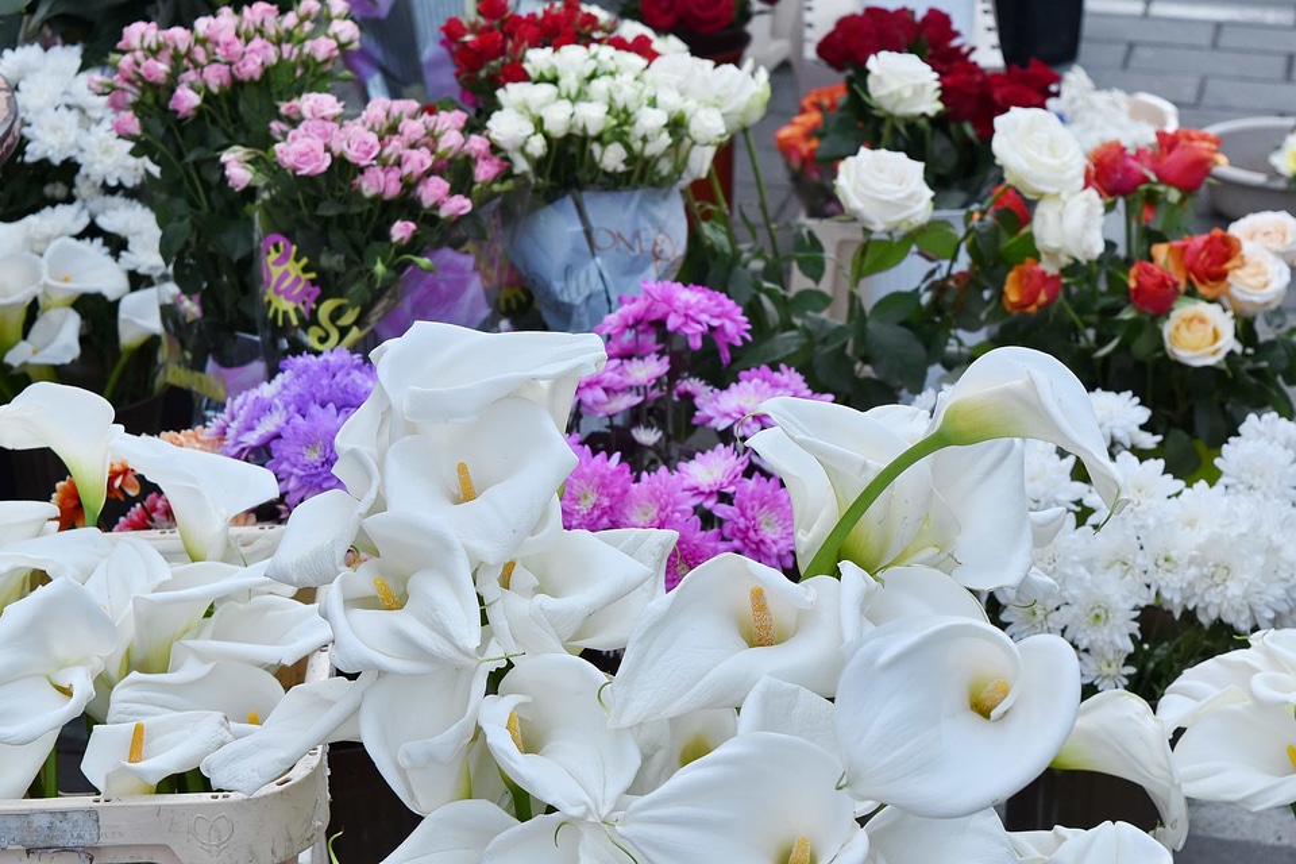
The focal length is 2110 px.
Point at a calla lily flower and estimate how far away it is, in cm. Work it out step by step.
Pixel: (952, 714)
Edge pixels: (839, 736), (1079, 687)
Size in the image = sqrt((1079 - 839)^2 + (736 - 687)^2) = 245 px
Physical size: about 11.9 cm
Distance = focal length * physical size / size in the image = 2110 * 11.9 / 245 = 102.5 cm
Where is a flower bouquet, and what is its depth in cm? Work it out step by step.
Pixel: (354, 209)
Edge pixels: (267, 307), (446, 112)
Size in the image = sqrt((446 - 267)^2 + (307 - 112)^2) = 265 px
Physical size: about 23.1 cm
Distance = focal length * physical size / size in the image = 2110 * 23.1 / 265 = 183.9 cm
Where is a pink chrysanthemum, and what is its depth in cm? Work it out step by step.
Pixel: (760, 521)
Edge pixels: (744, 478), (779, 569)
Size in the image = sqrt((779 - 744)^2 + (569 - 478)^2) = 97 px
Physical size: about 7.1 cm
Distance = focal length * physical size / size in the image = 2110 * 7.1 / 97 = 154.4 cm
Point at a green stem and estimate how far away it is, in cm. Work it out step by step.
Pixel: (763, 201)
Edge pixels: (745, 128), (785, 288)
Size in the image = sqrt((785 - 745)^2 + (288 - 128)^2) = 165 px
Physical size: about 17.6 cm
Distance = focal length * physical size / size in the image = 2110 * 17.6 / 165 = 225.1 cm
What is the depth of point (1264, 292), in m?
2.00
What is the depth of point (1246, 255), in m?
2.03
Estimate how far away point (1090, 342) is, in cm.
212.7
